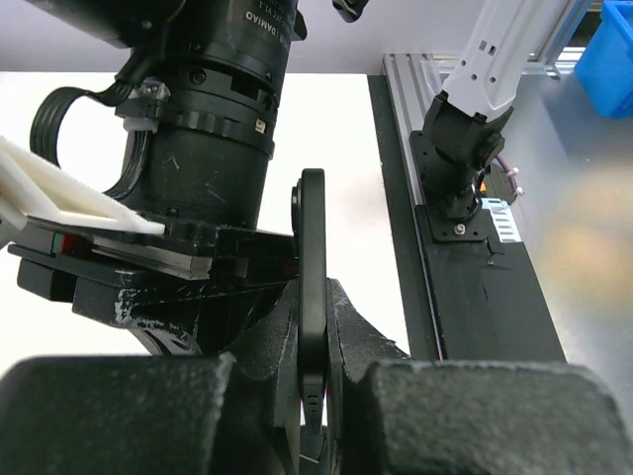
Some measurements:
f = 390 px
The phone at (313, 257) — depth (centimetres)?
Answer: 11.1 centimetres
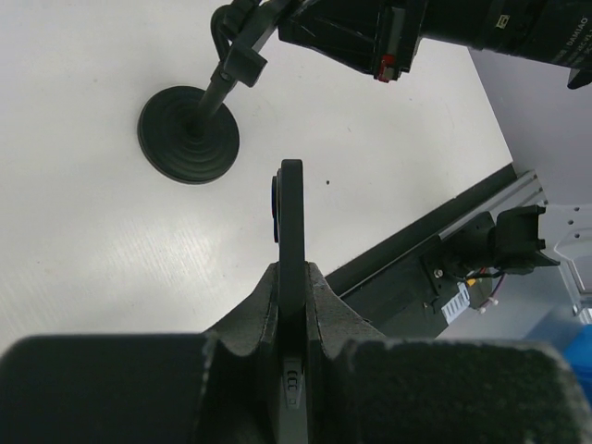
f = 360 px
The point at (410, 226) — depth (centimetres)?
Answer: 56.2 centimetres
